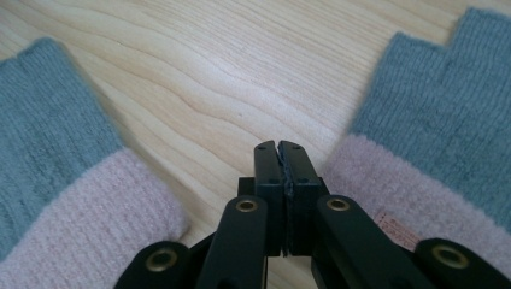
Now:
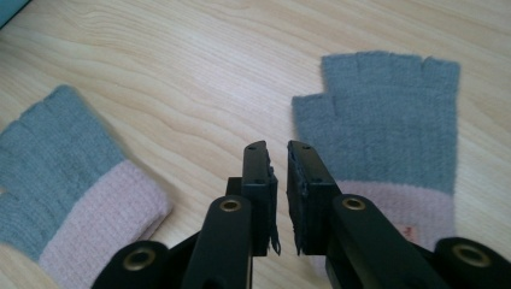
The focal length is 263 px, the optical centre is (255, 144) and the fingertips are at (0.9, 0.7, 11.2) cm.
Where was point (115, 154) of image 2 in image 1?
[109, 139]
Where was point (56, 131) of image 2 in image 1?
[29, 100]
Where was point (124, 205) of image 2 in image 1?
[117, 218]
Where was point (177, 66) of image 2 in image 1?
[204, 25]
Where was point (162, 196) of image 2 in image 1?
[175, 209]
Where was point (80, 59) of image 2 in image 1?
[72, 7]
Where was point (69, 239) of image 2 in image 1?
[29, 263]
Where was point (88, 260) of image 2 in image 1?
out of view
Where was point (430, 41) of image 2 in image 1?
out of view
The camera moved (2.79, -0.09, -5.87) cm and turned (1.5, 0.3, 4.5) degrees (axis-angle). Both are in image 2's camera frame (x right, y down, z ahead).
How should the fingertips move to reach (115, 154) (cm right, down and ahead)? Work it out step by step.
In image 1: (109, 139)
Lens distortion: small
Corrected for the turn = (109, 139) rotated by (-1.5, -0.3, -4.5) degrees = (107, 157)
Parallax in x = 107 - 115 = -8 px, too small to triangulate
Estimated depth: about 18.6 cm
Right of the camera = (x - centre x) * depth / focal length = (115 - 255) * 18.6 / 263 = -9.9 cm
Down from the camera = (y - centre y) * depth / focal length = (154 - 144) * 18.6 / 263 = 0.7 cm
Offset = (right, down, depth) - fingertips = (-9.9, 0.7, 18.6) - (0.9, 0.7, 11.2) = (-10.8, 0.0, 7.4) cm
Is that point where the fingertips would close? no
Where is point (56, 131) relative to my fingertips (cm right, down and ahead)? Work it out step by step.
In image 1: (29, 100)
Lens distortion: small
Corrected for the turn = (29, 100) rotated by (-1.5, -0.3, -4.5) degrees = (25, 125)
Parallax in x = 25 - 56 = -31 px
Pixels from centre = 25 - 255 = -230 px
Depth = (focal length * move right - pixels from centre * move ahead) / parallax = (263 * 2.79 - (-230) * (-5.87)) / (-31) = (733.77 - 1350.1) / (-31) = -616.33 / (-31) = 19.9 cm
Right of the camera = (x - centre x) * depth / focal length = (56 - 255) * 19.9 / 263 = -15.1 cm
Down from the camera = (y - centre y) * depth / focal length = (131 - 144) * 19.9 / 263 = -1.0 cm
Offset = (right, down, depth) - fingertips = (-15.1, -1.0, 19.9) - (0.9, 0.7, 11.2) = (-16.0, -1.7, 8.7) cm
Is that point where the fingertips would close? no
